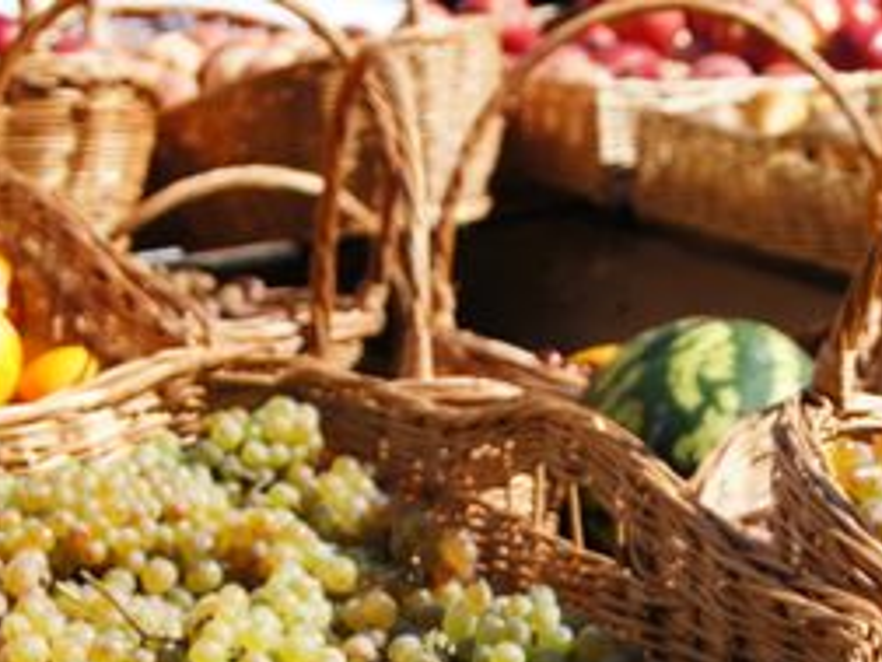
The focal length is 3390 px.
### The watermelon — depth? Report lengths in m.
About 2.07 m.

### What is the Euclidean distance between the watermelon @ x=698, y=383 and point x=764, y=632? Report lengths in m.
About 0.48 m.

### Now find how far point x=432, y=429 is from point x=495, y=260. Report lengths in m.
About 1.01 m.

### Quick one: point x=495, y=260 nearer the lens than point x=764, y=632? Yes or no?
No.

### distance from camera to point x=68, y=509? Report lengths in m.
About 1.75 m.

### What depth would a depth sensor at the camera report for point x=432, y=429? Report lengths in m.
About 1.85 m.

